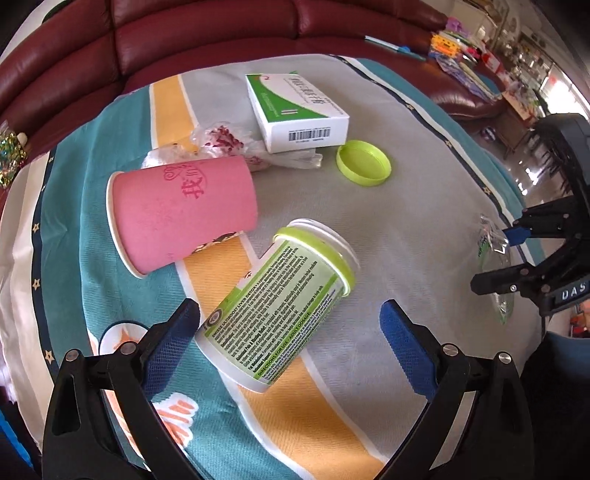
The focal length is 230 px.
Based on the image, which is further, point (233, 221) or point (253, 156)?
point (253, 156)

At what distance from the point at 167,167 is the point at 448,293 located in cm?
23.4

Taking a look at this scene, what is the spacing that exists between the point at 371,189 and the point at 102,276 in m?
0.250

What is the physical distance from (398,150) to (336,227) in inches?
5.65

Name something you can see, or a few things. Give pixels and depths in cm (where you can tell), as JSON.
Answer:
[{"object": "wrapper", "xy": [490, 243]}, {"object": "dark red sofa", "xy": [221, 37]}, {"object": "crumpled plastic bag", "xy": [228, 141], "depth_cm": 16.4}, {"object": "pink paper cup", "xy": [184, 210], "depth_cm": 11.1}, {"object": "striped cloth", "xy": [406, 229], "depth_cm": 18.4}, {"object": "green lid", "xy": [363, 163], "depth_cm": 21.2}]

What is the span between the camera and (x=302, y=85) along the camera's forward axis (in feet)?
0.692

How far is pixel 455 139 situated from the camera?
0.896ft

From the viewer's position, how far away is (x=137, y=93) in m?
0.260

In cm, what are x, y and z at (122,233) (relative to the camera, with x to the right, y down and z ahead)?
(-8.7, -0.4, 9.6)

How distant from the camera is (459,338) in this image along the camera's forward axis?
143 mm

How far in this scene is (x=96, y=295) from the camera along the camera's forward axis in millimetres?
130

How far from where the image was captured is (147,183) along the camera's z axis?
10.4cm

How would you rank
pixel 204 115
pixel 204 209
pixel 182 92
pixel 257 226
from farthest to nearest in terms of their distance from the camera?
pixel 182 92 → pixel 204 115 → pixel 257 226 → pixel 204 209

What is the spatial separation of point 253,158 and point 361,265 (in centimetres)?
12.0

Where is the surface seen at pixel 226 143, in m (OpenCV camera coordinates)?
(-0.049, -0.076, 0.163)

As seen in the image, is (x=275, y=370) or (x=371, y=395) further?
(x=371, y=395)

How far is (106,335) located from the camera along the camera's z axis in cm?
11.8

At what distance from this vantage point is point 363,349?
0.138 metres
